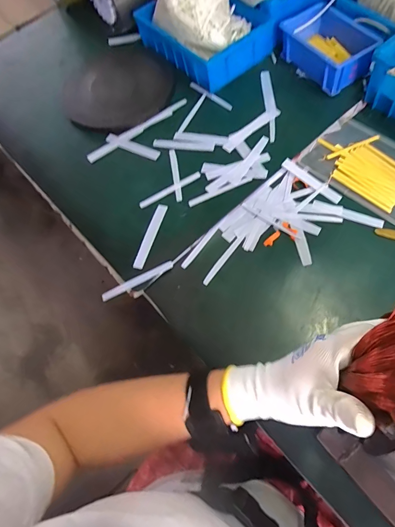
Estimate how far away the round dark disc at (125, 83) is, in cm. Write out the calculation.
Opposite edges: (64, 89), (173, 89)
Real span ≈ 18.8 cm
Apparent span = 173 - 64 = 109 px
Focal length ≈ 330 px
Distance from the camera = focal length × real span / apparent span = 330 × 18.8 / 109 = 56.9 cm
